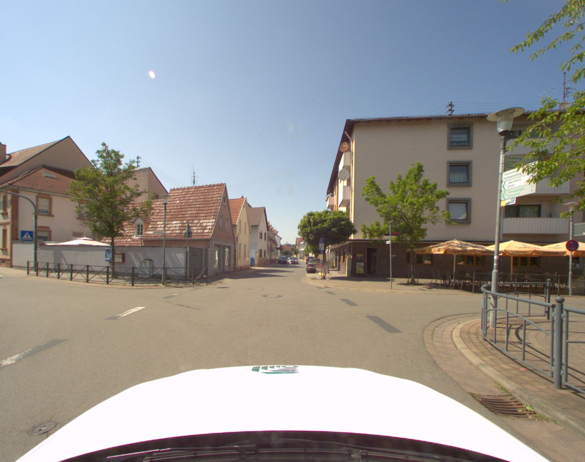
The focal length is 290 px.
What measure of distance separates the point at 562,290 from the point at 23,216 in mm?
40239

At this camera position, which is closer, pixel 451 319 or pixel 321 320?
pixel 321 320

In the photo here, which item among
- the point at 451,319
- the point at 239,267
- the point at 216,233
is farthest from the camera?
the point at 239,267

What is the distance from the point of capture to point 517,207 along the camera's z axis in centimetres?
2360

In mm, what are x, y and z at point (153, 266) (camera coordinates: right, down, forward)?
(-8703, 2176, 17001)

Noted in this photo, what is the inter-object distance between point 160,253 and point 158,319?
11.7 metres

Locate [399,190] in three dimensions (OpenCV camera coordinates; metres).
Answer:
(6.38, -2.39, 18.18)

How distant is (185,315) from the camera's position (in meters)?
6.81

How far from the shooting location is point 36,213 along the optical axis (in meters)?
25.0

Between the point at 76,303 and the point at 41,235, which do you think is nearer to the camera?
the point at 76,303

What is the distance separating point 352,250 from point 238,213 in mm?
12331

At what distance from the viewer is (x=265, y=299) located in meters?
9.44

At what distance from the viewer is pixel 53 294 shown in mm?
10132

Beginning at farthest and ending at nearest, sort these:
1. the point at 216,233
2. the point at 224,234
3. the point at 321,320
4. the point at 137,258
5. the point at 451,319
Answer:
the point at 224,234 → the point at 216,233 → the point at 137,258 → the point at 451,319 → the point at 321,320

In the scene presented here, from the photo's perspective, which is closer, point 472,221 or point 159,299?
point 159,299

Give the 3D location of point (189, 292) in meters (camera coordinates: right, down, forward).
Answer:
(-4.29, 2.51, 11.32)

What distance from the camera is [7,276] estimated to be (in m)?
16.9

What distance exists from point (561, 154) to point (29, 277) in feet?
79.9

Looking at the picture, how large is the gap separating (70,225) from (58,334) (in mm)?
28690

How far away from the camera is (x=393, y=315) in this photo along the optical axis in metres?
7.51

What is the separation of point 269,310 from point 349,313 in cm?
213

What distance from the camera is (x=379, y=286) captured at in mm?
16345

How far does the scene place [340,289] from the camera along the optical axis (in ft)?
52.3
